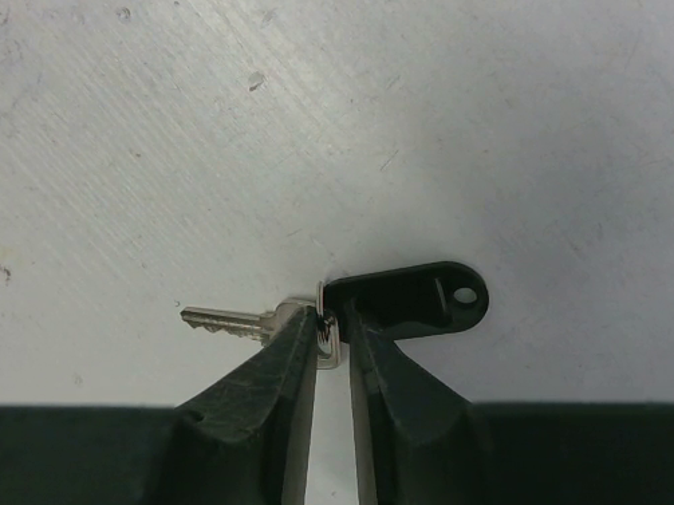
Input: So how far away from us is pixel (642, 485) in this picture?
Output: 3.0 cm.
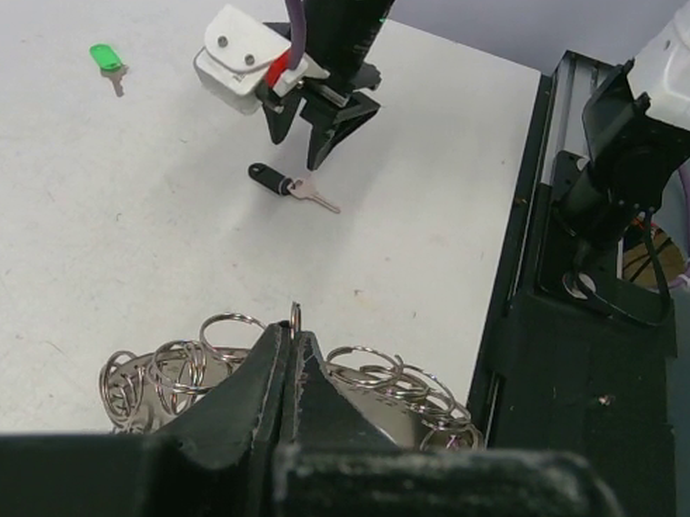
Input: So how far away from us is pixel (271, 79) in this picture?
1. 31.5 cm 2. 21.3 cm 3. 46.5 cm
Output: 1
